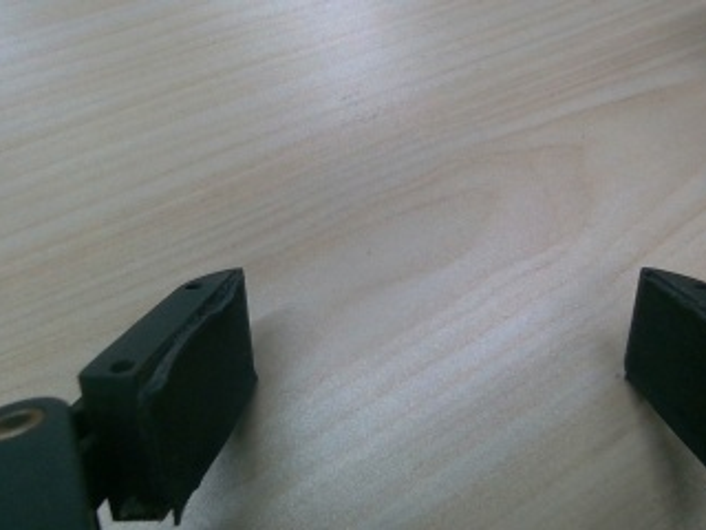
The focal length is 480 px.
(1) depth from camera for the spot at pixel (x=144, y=122)
Solution: 14.4 centimetres
(2) Depth estimate for the spot at pixel (x=614, y=217), please.
Solution: 11.7 centimetres
(3) Please determine how far apart the spot at pixel (x=614, y=217) and the spot at pixel (x=329, y=135) are.
Solution: 8.0 centimetres
(4) what is distance of the spot at pixel (x=358, y=436) to the camera
Solution: 9.8 centimetres
(5) What's the distance to the spot at pixel (x=546, y=350) from the camera position?
Solution: 10.3 centimetres
(6) what is distance of the spot at pixel (x=519, y=221) to the camera
Solution: 11.9 centimetres
